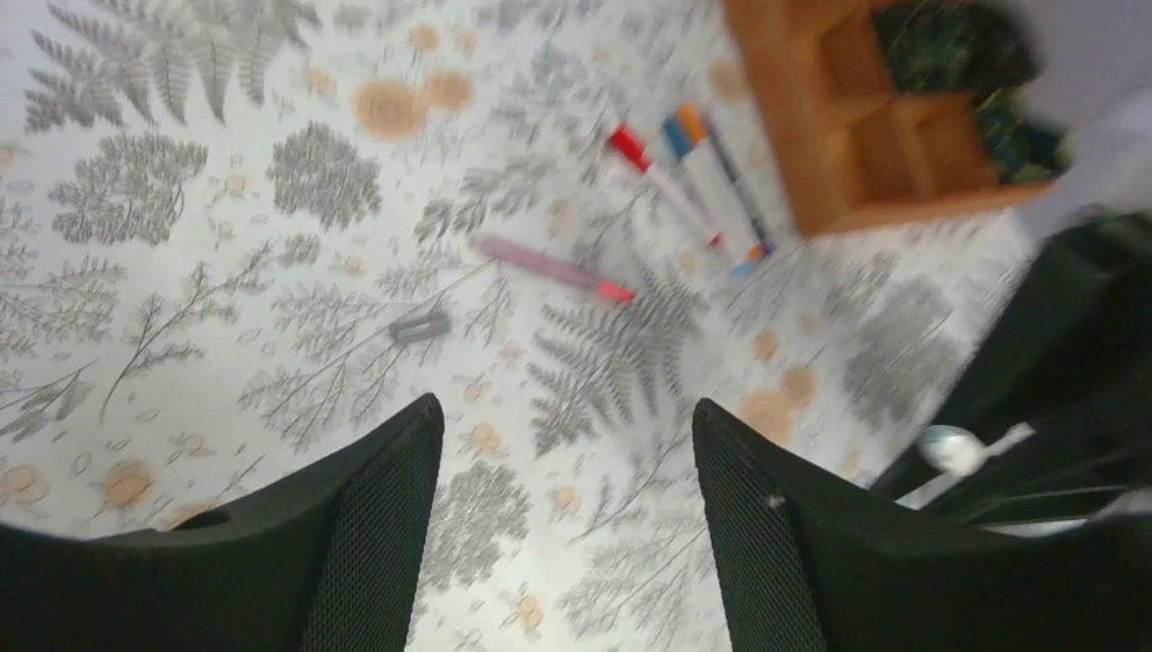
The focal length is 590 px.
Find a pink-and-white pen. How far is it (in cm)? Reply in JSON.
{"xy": [625, 143], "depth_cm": 39.2}
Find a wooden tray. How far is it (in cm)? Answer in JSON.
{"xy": [882, 156], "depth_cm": 46.7}
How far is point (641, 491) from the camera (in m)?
0.36
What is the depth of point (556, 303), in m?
0.36
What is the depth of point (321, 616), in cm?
7.7
